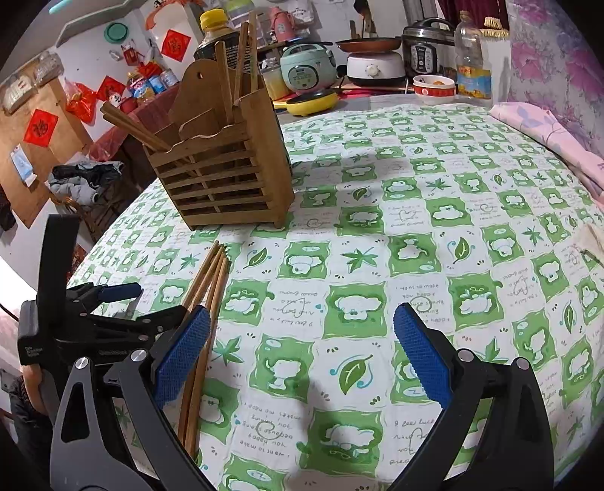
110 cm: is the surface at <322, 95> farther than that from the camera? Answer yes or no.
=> no
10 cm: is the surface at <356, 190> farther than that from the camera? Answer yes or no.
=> yes
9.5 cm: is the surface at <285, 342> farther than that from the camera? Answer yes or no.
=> yes
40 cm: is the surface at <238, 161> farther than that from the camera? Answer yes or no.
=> no
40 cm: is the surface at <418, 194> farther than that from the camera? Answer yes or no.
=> no
